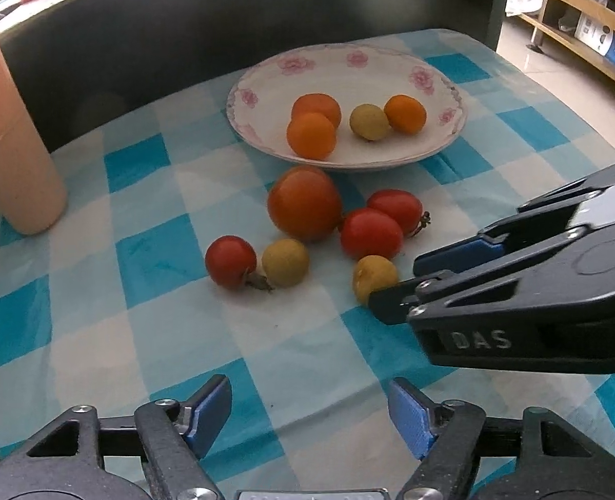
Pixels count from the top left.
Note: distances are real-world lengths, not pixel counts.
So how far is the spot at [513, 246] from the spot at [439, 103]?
Approx. 6.9 inches.

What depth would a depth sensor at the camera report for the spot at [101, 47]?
Approx. 10.6 inches.

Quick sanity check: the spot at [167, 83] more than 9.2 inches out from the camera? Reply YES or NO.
YES.

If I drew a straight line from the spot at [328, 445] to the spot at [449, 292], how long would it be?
Approx. 3.7 inches.

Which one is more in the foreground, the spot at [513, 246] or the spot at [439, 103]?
The spot at [513, 246].

